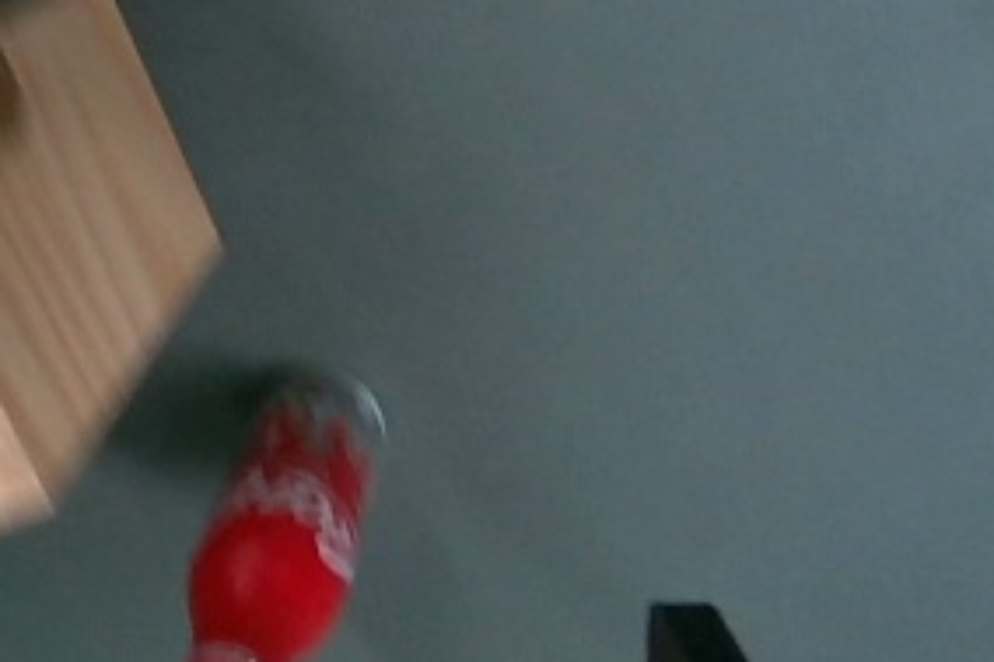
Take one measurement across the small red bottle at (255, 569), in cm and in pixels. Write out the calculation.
Actual size ≈ 5.2 cm
Edge pixels: (198, 543), (344, 610)
Apparent size = √((344 - 198)² + (610 - 543)²) = 161 px
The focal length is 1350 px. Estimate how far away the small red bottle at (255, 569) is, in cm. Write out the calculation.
Depth = focal length · actual size / apparent size = 1350 · 5.2 / 161 = 43.6 cm
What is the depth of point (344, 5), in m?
0.50
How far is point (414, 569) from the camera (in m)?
0.56
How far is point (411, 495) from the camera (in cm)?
55.5
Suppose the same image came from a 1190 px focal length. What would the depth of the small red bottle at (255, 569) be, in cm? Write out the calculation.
Depth = focal length · actual size / apparent size = 1190 · 5.2 / 161 = 38.4 cm
